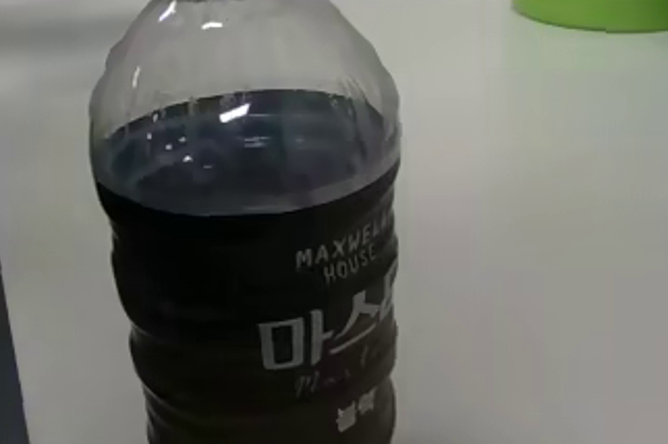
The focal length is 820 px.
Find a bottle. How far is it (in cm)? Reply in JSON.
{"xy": [249, 231], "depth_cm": 15.7}
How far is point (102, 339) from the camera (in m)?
0.325
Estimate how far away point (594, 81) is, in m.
0.537
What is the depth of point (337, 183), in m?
0.160
